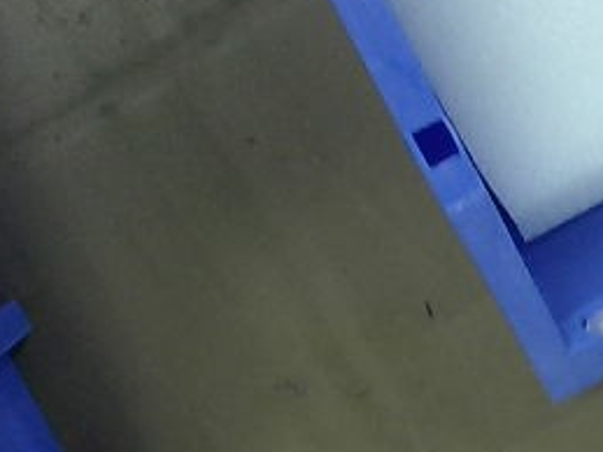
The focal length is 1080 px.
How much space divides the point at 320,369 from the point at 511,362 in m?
0.073

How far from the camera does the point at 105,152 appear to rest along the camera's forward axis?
1.327ft

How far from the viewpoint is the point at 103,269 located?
41.2cm

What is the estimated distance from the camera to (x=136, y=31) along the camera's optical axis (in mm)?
396

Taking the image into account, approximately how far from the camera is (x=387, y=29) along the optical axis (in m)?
0.267

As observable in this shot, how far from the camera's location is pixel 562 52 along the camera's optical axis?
37.9 centimetres

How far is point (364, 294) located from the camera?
16.06 inches

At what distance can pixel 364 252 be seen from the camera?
15.95 inches

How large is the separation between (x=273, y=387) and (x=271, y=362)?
0.010 metres

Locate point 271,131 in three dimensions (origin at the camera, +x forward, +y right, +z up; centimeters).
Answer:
(39.9, -1.1, 3.5)

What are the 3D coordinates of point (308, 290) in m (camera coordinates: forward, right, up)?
(0.409, 0.003, -0.024)

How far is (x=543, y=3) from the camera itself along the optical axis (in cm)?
37.7

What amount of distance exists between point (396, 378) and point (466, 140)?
0.096 m

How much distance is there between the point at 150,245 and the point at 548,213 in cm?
14.9

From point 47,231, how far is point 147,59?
75 mm

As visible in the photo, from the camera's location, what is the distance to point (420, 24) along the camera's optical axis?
0.380 meters

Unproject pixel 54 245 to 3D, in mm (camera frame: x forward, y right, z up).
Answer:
(411, -93, -7)

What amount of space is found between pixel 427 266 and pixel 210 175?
0.088 meters
